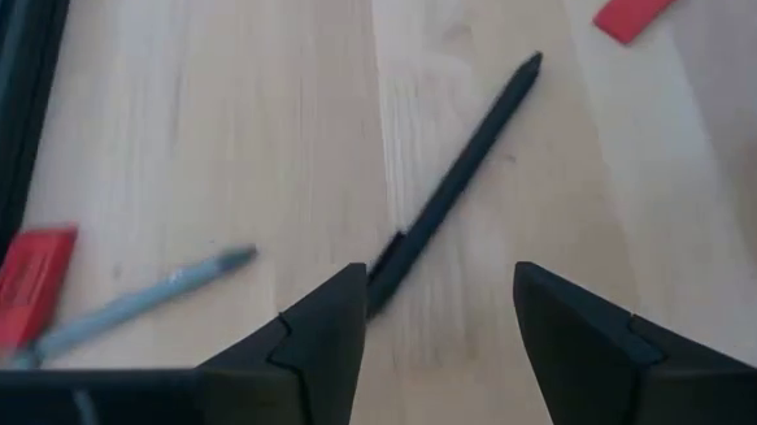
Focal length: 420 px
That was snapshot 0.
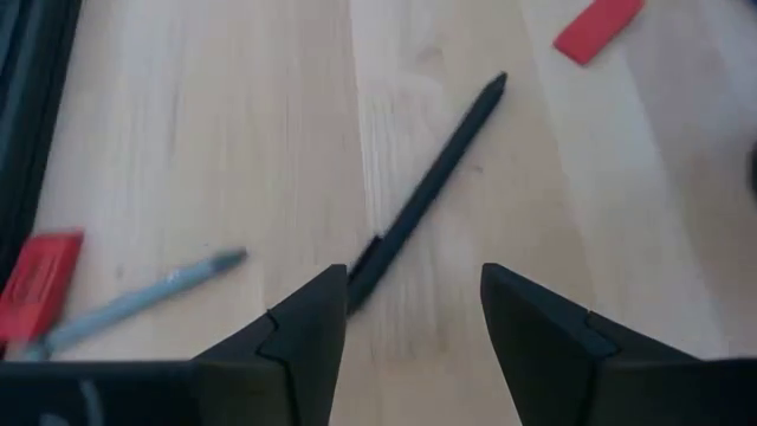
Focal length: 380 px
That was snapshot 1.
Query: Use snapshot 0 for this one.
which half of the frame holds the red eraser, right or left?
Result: left
